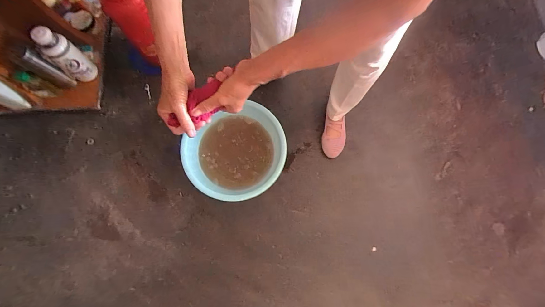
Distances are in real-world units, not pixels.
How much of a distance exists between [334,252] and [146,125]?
0.903 meters

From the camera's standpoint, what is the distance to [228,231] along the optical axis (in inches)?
35.22

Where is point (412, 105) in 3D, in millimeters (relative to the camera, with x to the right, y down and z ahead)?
(591, -200, 1005)

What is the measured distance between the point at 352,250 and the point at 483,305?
0.476 metres

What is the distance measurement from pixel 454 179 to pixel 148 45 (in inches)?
50.54

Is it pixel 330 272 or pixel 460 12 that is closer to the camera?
pixel 330 272

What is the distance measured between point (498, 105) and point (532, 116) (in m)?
0.138

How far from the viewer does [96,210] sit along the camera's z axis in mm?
915

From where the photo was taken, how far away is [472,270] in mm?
858

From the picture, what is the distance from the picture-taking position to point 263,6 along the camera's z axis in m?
0.651

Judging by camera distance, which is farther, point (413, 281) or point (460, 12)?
point (460, 12)

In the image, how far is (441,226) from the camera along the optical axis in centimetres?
90.2

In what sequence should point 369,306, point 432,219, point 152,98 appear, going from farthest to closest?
point 152,98 > point 432,219 > point 369,306

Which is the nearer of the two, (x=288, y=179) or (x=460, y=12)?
(x=288, y=179)

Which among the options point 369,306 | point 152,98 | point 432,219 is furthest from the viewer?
point 152,98

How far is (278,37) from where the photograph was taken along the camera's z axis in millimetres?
745

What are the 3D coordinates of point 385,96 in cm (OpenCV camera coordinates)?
(47.8, -24.2, 101.0)

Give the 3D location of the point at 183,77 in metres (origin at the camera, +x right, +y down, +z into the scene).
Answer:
(-0.156, -0.133, 0.417)

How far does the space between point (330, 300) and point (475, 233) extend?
599 mm

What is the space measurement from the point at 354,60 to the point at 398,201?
583mm

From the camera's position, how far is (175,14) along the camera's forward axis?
392 mm

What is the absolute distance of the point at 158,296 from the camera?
0.800 meters

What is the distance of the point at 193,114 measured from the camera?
0.420 m
